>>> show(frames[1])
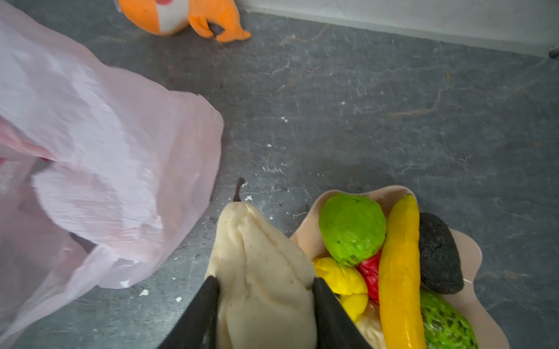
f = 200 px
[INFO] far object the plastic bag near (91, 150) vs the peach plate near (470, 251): The peach plate.
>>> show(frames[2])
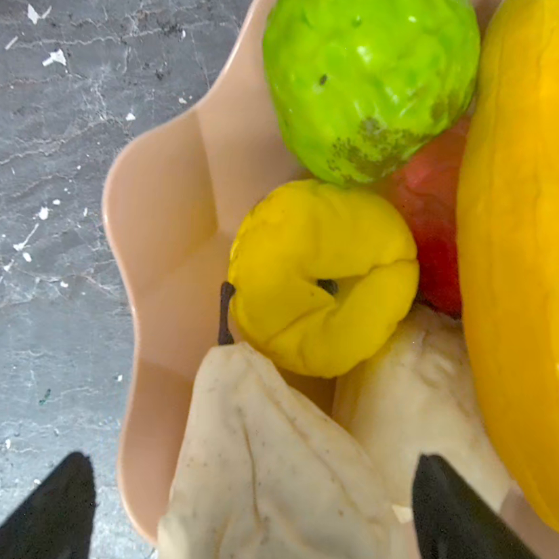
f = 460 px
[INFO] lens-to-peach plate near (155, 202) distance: 0.163 meters.
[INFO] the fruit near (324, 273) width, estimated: 0.063 meters.
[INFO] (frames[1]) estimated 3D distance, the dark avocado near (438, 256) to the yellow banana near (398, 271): 0.055 meters.
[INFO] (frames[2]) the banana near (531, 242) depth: 0.126 meters.
